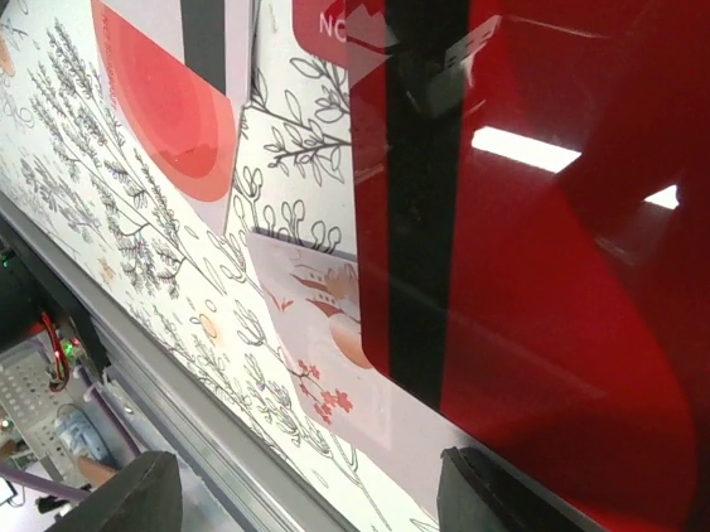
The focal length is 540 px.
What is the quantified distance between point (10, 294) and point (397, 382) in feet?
1.161

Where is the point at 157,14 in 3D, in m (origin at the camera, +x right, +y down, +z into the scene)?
(-0.037, -0.047, 0.099)

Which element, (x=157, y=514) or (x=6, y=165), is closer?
(x=157, y=514)

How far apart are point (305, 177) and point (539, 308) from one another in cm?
4.4

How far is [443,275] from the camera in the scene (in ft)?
0.254

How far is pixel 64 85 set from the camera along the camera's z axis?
16.0 cm

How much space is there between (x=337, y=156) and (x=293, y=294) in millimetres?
40

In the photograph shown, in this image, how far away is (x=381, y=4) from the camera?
6.4cm

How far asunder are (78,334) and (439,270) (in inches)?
12.02

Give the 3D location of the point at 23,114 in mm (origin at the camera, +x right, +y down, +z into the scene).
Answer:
(-138, -63, 215)

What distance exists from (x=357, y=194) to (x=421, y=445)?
5.3cm

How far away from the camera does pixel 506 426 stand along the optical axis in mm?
84

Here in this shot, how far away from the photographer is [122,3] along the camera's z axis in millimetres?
108

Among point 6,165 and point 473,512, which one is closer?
point 473,512

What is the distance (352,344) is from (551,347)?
4.6 centimetres

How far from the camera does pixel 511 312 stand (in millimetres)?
71

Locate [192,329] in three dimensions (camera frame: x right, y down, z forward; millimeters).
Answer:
(-57, 22, 184)

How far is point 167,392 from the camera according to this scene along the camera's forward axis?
9.10 inches

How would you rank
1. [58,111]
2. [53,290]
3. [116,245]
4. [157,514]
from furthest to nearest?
[53,290]
[116,245]
[58,111]
[157,514]

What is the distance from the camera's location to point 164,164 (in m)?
0.131

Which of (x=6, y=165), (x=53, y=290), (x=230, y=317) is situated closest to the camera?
(x=230, y=317)

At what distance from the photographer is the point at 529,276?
66 mm

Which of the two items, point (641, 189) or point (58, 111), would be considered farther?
point (58, 111)
